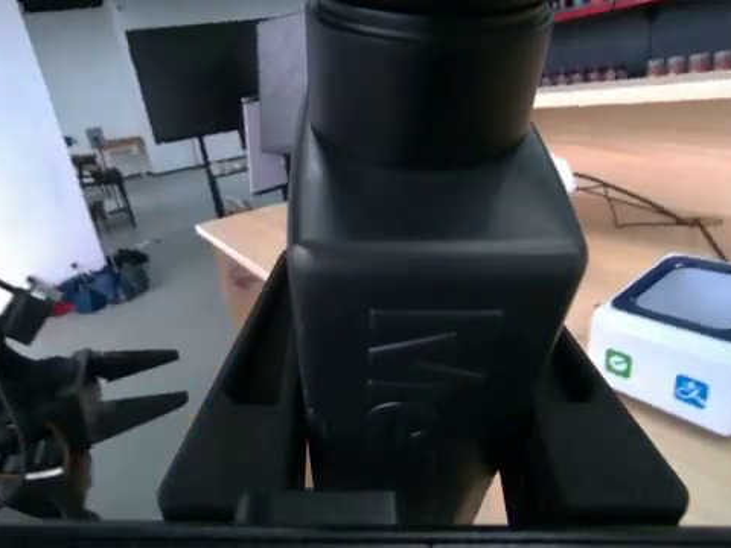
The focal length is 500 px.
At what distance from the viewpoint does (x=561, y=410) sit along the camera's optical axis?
0.079 m

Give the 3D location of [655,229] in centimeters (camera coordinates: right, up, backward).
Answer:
(36.7, 5.7, -63.4)

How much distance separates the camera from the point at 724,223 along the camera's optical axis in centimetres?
61.2

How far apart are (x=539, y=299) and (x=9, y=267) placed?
4371mm

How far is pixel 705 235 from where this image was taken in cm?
56.8

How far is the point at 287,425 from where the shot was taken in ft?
0.246

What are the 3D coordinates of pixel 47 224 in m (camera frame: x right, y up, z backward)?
(-2.380, 0.369, -3.660)

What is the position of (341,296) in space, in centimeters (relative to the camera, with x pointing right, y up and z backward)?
(-0.3, -0.3, -6.0)

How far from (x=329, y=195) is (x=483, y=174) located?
2.1 centimetres

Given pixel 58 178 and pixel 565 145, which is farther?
pixel 58 178

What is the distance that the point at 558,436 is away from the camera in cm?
7.4

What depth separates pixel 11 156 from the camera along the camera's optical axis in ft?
11.416

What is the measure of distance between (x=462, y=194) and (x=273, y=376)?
4.5 centimetres

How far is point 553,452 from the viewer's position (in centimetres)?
7.1

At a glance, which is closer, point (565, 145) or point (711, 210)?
point (711, 210)

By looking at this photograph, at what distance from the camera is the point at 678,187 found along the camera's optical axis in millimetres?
674

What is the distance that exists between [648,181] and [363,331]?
30.27 inches

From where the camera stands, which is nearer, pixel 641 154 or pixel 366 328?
pixel 366 328

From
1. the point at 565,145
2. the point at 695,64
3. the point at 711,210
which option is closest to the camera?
the point at 711,210

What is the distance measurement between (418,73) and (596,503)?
0.191 feet

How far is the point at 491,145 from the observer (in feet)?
0.212

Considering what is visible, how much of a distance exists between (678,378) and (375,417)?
302 millimetres

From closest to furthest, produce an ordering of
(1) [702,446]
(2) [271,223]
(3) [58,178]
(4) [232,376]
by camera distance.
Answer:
1. (4) [232,376]
2. (1) [702,446]
3. (2) [271,223]
4. (3) [58,178]
